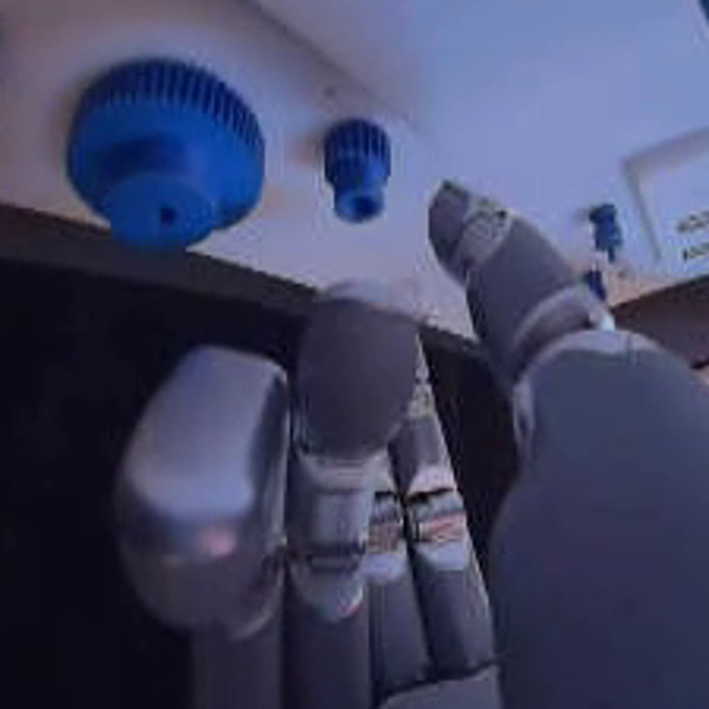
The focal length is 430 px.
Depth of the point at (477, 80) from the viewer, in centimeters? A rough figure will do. 11 cm
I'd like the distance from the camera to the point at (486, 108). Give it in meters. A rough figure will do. 0.12 m
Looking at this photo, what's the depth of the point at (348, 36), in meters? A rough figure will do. 0.09 m
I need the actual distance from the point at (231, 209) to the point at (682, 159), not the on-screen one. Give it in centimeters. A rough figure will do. 16 cm
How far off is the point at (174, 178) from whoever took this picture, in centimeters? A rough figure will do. 12 cm
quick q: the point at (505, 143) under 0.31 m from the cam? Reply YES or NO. YES
